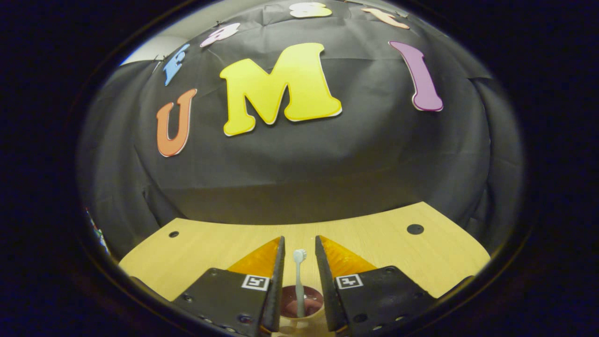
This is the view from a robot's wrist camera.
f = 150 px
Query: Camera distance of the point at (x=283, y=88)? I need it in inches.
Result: 13.9
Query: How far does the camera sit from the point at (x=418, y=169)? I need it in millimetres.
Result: 376
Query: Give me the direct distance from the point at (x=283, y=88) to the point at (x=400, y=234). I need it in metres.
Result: 0.569
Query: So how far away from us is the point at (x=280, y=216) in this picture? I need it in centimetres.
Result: 47.3
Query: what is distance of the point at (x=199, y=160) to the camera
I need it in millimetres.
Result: 440
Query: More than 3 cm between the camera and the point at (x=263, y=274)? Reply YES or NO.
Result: YES
